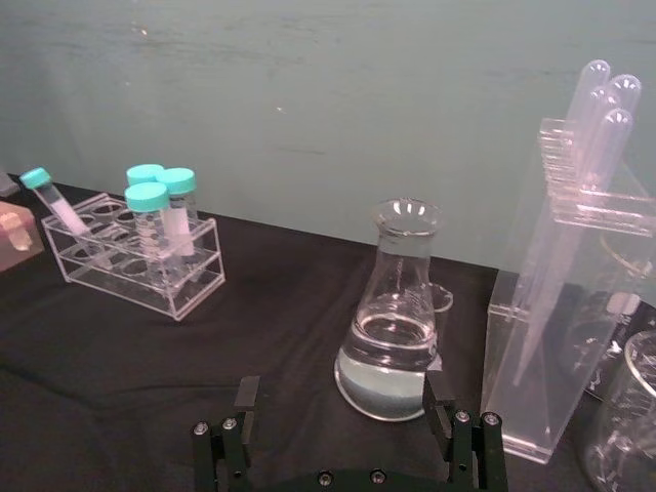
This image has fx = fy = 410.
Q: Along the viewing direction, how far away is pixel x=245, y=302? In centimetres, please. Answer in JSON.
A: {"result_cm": 41.3}
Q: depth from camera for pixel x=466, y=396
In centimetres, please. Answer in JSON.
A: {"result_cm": 31.8}
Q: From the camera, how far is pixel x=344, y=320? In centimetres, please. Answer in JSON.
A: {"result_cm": 39.1}
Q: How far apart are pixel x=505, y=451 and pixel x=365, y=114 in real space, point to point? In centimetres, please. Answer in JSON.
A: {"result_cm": 65.5}
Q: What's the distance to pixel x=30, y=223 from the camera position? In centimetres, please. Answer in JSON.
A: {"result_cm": 46.6}
